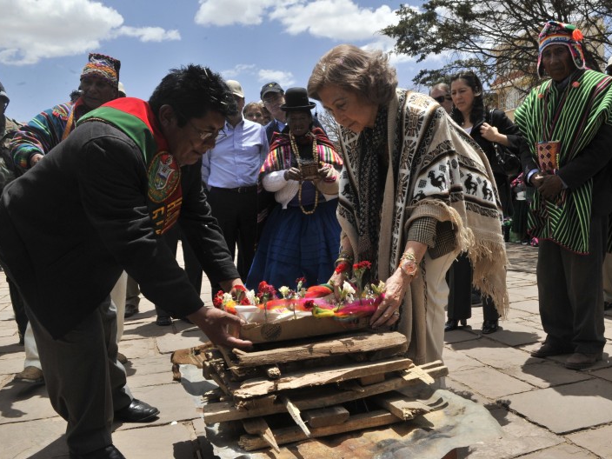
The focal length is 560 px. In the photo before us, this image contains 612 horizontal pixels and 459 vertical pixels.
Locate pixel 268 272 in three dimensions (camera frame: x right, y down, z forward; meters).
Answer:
(-0.31, 0.36, 4.66)

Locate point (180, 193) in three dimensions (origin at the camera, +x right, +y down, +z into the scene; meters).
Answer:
(-0.60, -0.17, 2.68)

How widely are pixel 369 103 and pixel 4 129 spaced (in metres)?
4.14

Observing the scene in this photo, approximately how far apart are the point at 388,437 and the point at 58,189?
167 centimetres

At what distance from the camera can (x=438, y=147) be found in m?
2.61

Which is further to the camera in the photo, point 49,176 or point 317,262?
point 317,262

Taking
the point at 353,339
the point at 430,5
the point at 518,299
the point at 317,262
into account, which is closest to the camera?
the point at 353,339

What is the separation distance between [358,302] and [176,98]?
3.78ft

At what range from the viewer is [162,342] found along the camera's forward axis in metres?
5.14

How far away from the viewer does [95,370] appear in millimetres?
2610

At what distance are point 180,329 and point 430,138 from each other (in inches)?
150

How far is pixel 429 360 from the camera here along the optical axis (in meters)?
2.80

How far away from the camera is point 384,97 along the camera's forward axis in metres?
2.65

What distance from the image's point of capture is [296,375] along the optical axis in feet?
7.13

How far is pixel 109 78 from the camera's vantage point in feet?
13.0

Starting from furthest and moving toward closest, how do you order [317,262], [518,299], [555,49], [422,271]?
[518,299] → [317,262] → [555,49] → [422,271]

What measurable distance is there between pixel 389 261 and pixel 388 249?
0.06 metres

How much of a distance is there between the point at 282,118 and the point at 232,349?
460cm

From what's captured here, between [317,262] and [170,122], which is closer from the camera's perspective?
[170,122]

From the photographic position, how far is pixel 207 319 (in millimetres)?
2189

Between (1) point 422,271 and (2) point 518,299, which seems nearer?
(1) point 422,271

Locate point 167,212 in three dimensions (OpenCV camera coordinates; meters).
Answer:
(-0.64, -0.08, 2.60)

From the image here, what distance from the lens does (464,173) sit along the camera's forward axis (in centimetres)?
278
